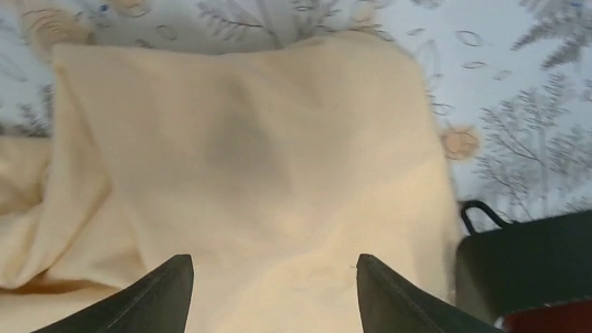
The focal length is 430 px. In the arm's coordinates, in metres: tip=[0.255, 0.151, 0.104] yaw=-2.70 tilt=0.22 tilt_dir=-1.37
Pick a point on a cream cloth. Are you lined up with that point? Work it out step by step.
Cream cloth: pixel (272, 167)
Going straight down, the gripper lands at: (268, 180)
Gap right in the picture ≈ 0.001 m
Gap up in the picture ≈ 0.007 m
Picture right, in the arm's axes = (cos(yaw), sin(yaw)) = (cos(-2.70), sin(-2.70)) = (-0.904, -0.427)
Picture up, in the arm's axes = (-sin(yaw), cos(yaw)) = (0.427, -0.904)
Move = gap right × picture right + gap up × picture up = 0.001 × (-0.904, -0.427) + 0.007 × (0.427, -0.904) = (0.002, -0.007) m
New position = tip + move = (0.255, 0.151) + (0.002, -0.007) = (0.257, 0.144) m
Length of the move = √(0.002² + (-0.007)²) = 0.007 m
Lined up (within 0.02 m)? 0.007 < 0.02, so yes
